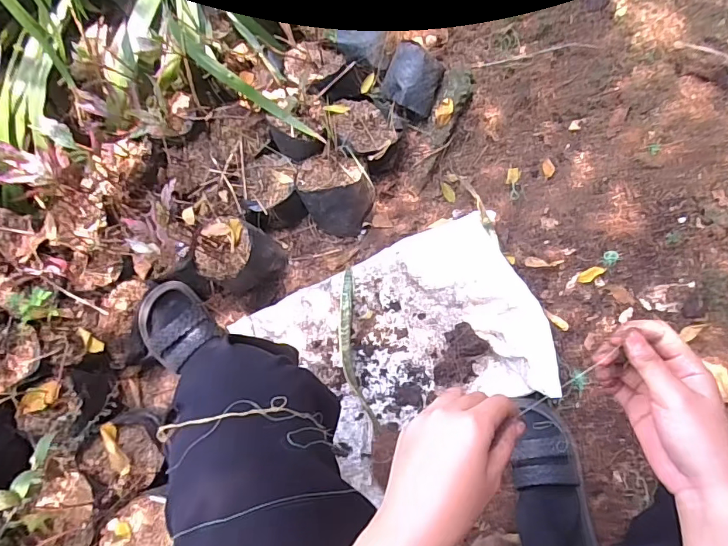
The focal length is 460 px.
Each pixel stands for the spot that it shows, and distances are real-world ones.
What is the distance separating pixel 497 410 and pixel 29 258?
2.651 feet

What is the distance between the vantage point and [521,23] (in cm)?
77.4

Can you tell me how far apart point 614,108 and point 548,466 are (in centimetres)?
56.1

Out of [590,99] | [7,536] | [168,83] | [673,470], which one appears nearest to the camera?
[673,470]

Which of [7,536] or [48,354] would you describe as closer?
[7,536]

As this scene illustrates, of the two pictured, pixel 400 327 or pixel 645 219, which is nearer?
pixel 645 219

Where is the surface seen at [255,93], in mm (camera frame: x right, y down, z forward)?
(-173, -294, 778)

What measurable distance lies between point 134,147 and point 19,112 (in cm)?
16.5

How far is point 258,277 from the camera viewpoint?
0.81m

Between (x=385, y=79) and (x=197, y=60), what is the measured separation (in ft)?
0.99

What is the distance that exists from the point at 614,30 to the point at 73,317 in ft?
3.21

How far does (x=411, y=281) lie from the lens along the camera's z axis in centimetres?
81.1

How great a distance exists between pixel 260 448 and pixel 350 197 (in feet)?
1.69

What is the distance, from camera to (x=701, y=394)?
11.46 inches

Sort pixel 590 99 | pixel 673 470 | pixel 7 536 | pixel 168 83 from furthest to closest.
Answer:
pixel 168 83, pixel 590 99, pixel 7 536, pixel 673 470

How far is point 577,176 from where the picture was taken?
0.74 m

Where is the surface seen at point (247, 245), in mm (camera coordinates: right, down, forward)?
(-183, -43, 760)

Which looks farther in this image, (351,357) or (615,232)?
(351,357)

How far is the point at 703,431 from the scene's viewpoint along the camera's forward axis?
0.912 feet

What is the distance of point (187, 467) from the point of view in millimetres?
327

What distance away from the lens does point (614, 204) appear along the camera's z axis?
70.5 cm

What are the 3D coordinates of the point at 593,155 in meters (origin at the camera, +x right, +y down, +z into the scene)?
(0.381, -0.195, 0.733)

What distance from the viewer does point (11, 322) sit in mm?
782
